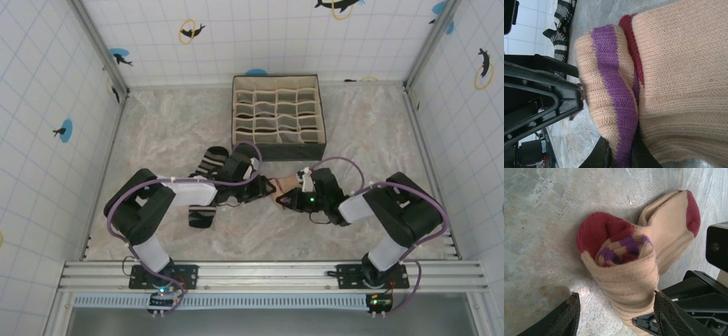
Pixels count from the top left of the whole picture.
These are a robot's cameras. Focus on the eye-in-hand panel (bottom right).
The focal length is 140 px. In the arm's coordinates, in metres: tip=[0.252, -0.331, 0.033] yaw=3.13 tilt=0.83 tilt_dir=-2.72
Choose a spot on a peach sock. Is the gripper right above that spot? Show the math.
Peach sock: pixel (624, 273)
Going straight down, the gripper lands at: (616, 299)
Error right in the picture ≈ 0.002 m
Error up in the picture ≈ 0.020 m
Picture right, in the arm's axes = (cos(yaw), sin(yaw)) = (cos(3.13), sin(3.13)) = (-1.000, 0.012)
Picture up, in the arm's axes = (-sin(yaw), cos(yaw)) = (-0.012, -1.000)
Move = error right × picture right + error up × picture up = 0.002 × (-1.000, 0.012) + 0.020 × (-0.012, -1.000) = (-0.002, -0.020) m
Goal = tip + move = (0.252, -0.331) + (-0.002, -0.020) = (0.250, -0.351) m
Distance to move = √((-0.002)² + (-0.020)²) = 0.02010 m
Lined up (within 0.02 m)? 0.02010 ≥ 0.02, so no
